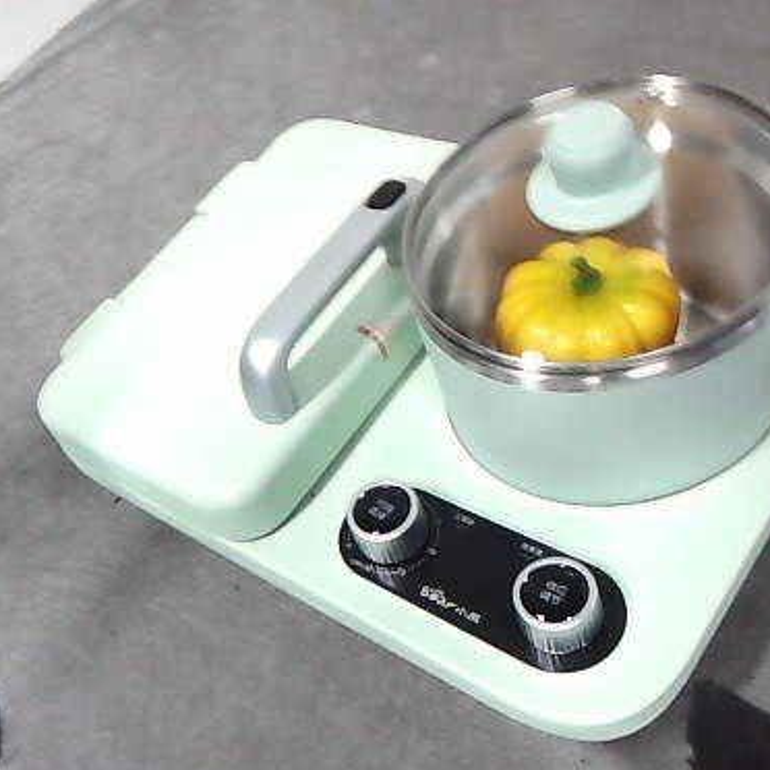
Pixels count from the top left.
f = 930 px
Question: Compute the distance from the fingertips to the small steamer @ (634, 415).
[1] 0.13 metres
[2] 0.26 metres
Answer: 2

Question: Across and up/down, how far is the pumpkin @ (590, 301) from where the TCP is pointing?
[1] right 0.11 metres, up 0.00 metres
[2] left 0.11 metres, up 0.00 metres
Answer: 1

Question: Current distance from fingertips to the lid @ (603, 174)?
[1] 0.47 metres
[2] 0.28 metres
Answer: 2

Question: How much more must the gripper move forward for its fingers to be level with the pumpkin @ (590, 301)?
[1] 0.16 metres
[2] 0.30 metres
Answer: 2

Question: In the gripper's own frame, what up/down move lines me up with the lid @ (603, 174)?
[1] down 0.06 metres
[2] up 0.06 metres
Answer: 2

